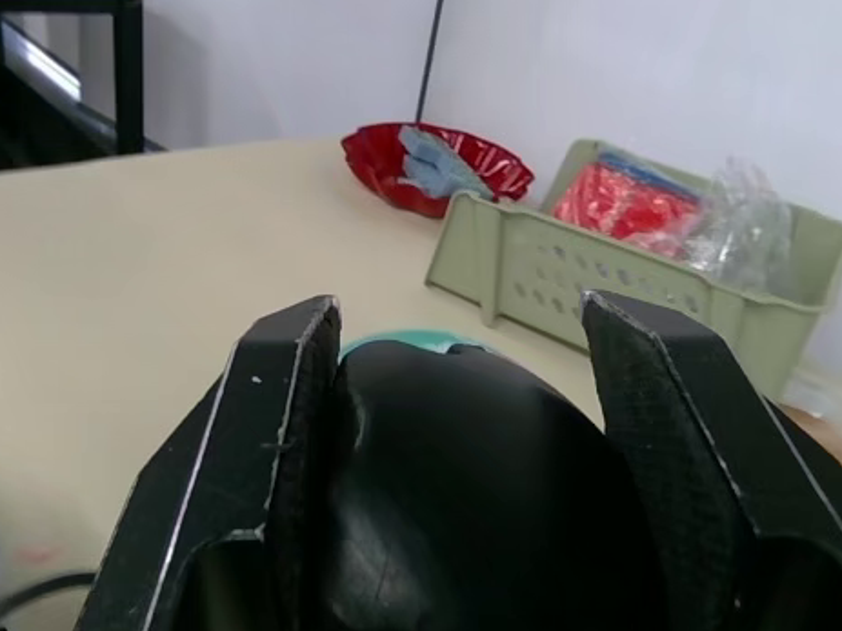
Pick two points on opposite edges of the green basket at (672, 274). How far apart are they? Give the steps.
Actual span ≈ 28.8 cm
Endpoints: (451, 202), (816, 321)
Span in the image = √((816 − 451)² + (321 − 202)²) = 384 px
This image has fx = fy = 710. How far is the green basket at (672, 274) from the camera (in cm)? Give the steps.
Distance = focal length × actual span / span in the image = 710 × 28.8 / 384 = 53.2 cm
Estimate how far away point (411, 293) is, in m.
0.66
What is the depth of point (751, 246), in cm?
58.2
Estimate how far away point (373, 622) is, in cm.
6.4
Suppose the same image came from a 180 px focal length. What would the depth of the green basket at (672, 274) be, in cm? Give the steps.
Distance = focal length × actual span / span in the image = 180 × 28.8 / 384 = 13.5 cm
